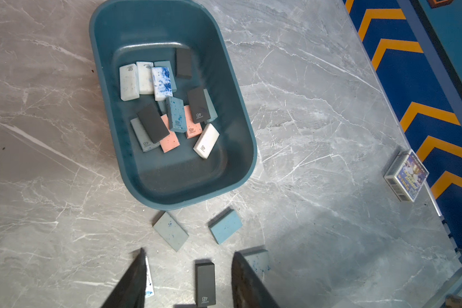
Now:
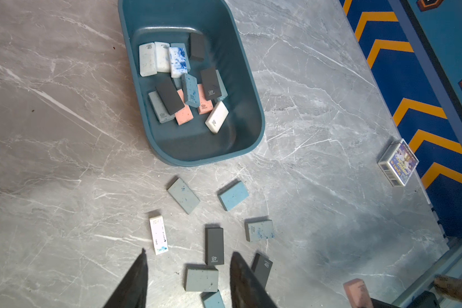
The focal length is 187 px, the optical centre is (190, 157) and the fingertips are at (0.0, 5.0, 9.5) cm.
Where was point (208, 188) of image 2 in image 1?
[198, 219]
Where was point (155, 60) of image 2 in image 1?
[137, 82]
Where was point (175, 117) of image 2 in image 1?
[160, 145]
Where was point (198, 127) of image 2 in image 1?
[186, 152]
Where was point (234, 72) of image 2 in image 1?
[223, 91]
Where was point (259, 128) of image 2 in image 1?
[251, 156]
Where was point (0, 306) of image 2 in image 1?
out of view
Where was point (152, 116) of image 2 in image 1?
[135, 145]
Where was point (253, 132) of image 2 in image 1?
[245, 159]
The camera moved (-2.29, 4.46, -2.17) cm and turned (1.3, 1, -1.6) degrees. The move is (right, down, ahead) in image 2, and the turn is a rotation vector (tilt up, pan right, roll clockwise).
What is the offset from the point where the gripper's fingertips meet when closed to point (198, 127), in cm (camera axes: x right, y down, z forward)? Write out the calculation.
Same point in image 1: (186, 152)
Lens distortion: small
Corrected for the turn = (186, 152) rotated by (-1.3, -1, 1.6) degrees = (183, 156)
Parallax in y = 156 - 127 = 29 px
Pixels from centre = 156 - 157 = -1 px
Depth = (focal length · move down - pixels from centre · move ahead) / parallax = (187 · 4.46 - (-1) · (-2.17)) / 29 = (834.02 - 2.17) / 29 = 831.85 / 29 = 28.7 cm
Right of the camera ≈ 1.1 cm
Down from the camera ≈ -4.3 cm
Offset = (right, down, depth) - fingertips = (1.1, -4.3, 28.7) - (0.0, 5.0, 9.5) = (1.1, -9.3, 19.2) cm
Between the fingers? no
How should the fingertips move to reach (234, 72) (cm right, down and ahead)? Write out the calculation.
Same point in image 1: (223, 91)
Lens distortion: small
Corrected for the turn = (223, 91) rotated by (-1.3, -1, 1.6) degrees = (221, 97)
Parallax in y = 97 - 72 = 25 px
Pixels from centre = 97 - 157 = -60 px
Depth = (focal length · move down - pixels from centre · move ahead) / parallax = (187 · 4.46 - (-60) · (-2.17)) / 25 = (834.02 - 130.2) / 25 = 703.82 / 25 = 28.2 cm
Right of the camera ≈ 6.6 cm
Down from the camera ≈ -12.0 cm
Offset = (right, down, depth) - fingertips = (6.6, -12.0, 28.2) - (0.0, 5.0, 9.5) = (6.6, -17.0, 18.7) cm
Between the fingers? no
